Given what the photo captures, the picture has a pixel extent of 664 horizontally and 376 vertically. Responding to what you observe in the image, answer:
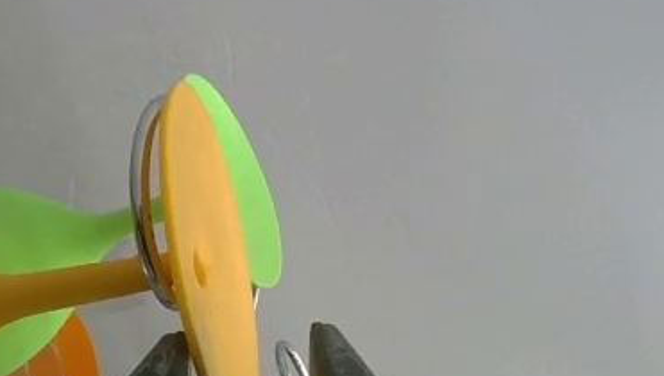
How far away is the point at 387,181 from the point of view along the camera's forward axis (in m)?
0.79

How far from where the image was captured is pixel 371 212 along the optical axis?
79.7 cm

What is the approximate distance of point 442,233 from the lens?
2.658 ft

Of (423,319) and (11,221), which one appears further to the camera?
(423,319)

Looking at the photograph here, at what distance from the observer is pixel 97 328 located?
2.618 ft

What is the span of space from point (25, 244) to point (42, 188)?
0.53m

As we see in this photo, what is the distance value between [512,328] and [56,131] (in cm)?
51.9

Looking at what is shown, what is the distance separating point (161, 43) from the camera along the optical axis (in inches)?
28.81

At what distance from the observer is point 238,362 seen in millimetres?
169

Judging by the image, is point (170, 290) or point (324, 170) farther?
point (324, 170)

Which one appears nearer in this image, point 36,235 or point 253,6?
point 36,235

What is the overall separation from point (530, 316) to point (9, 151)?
0.57 meters

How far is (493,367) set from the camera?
33.77 inches

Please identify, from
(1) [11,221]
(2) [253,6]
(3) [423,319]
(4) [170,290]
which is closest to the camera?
(4) [170,290]

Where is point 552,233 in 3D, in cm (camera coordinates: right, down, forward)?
(22.6, 4.9, 82.3)

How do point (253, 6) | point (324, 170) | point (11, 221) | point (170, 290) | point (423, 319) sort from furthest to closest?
point (423, 319) > point (324, 170) > point (253, 6) > point (11, 221) > point (170, 290)

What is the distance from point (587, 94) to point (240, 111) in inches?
13.43

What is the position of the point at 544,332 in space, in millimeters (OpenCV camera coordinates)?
(228, 157, 852)

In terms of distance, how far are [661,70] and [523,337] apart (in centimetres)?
30.4

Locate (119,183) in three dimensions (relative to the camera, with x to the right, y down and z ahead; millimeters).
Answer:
(-214, -4, 761)

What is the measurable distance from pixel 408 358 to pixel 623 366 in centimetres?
24.0

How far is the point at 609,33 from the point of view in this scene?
77.6 cm

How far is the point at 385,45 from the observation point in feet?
2.48
